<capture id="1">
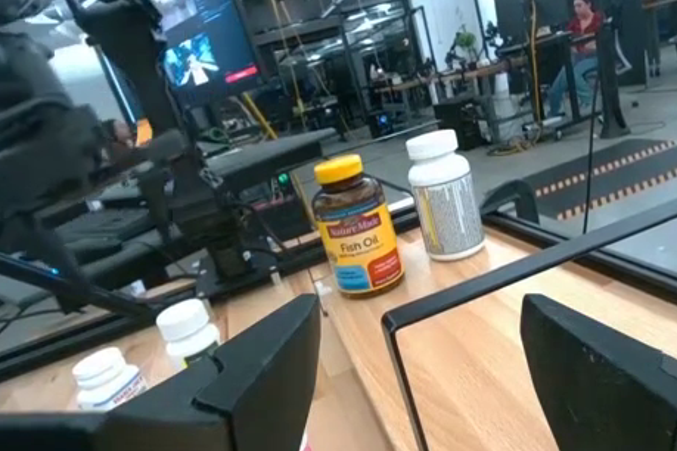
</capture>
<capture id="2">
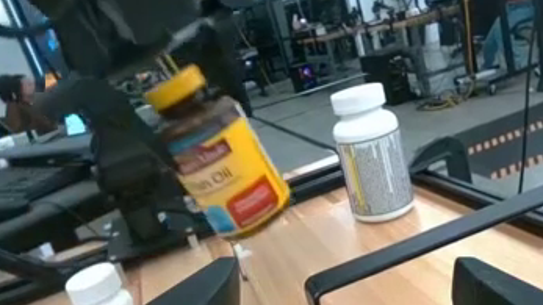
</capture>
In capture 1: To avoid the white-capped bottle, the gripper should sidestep right.
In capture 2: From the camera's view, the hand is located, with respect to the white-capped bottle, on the left.
